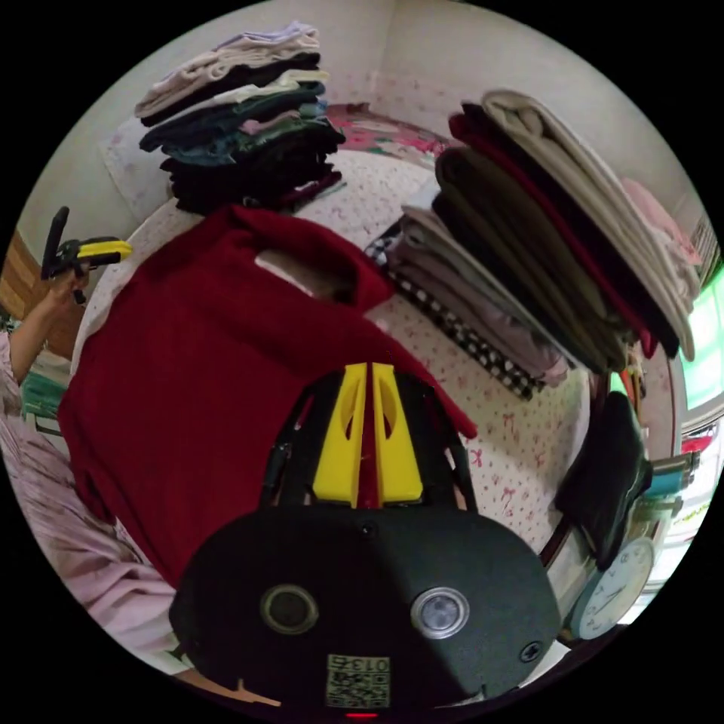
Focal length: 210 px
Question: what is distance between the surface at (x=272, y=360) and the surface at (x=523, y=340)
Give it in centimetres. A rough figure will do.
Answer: 32 centimetres

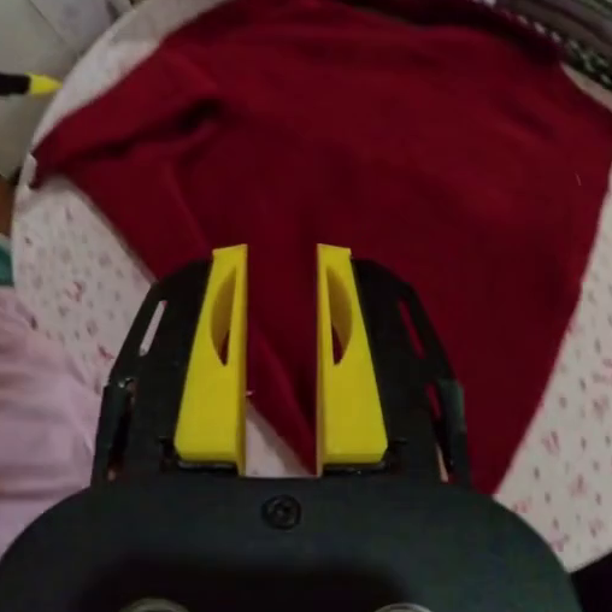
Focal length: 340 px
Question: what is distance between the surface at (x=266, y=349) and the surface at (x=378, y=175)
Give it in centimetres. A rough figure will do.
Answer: 18 centimetres

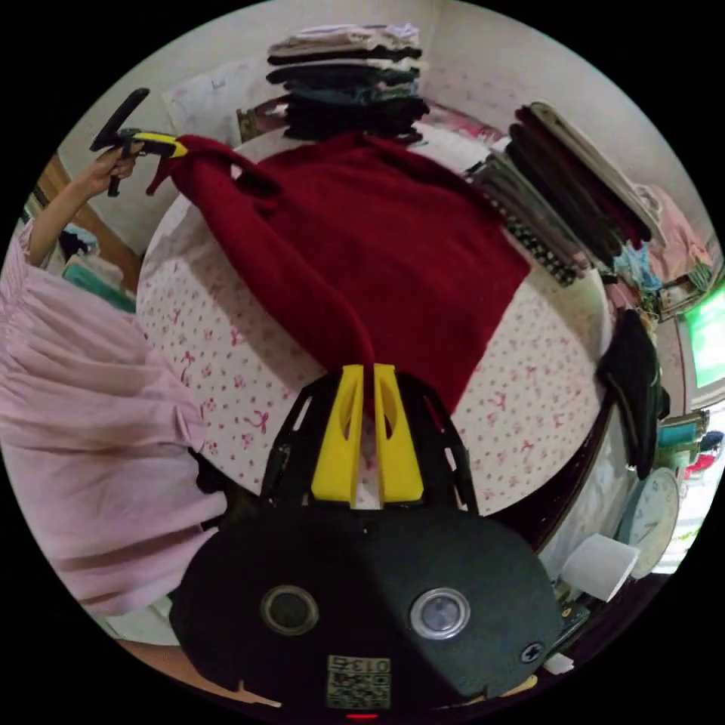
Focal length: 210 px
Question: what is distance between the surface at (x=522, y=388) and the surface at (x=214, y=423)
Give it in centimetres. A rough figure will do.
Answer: 44 centimetres

